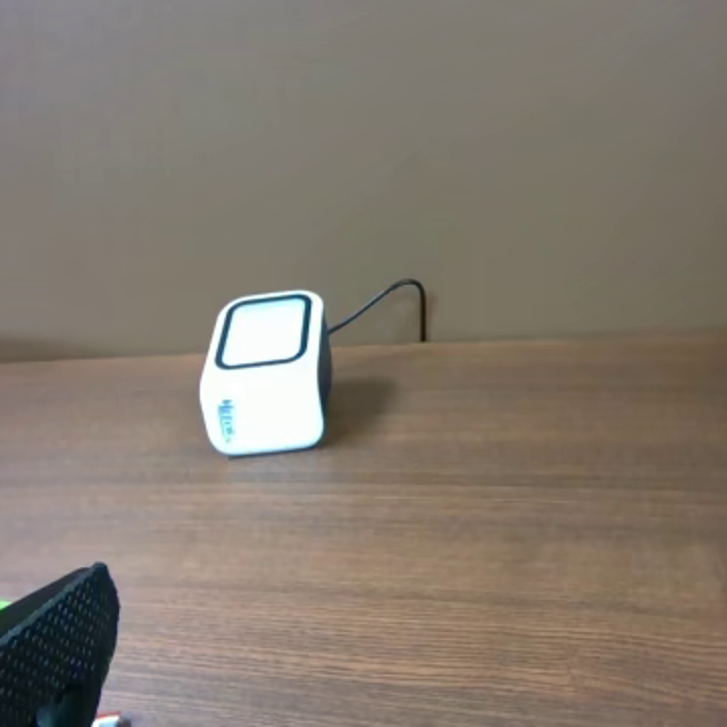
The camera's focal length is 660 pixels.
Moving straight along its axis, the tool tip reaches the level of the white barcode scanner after 14.1 in.
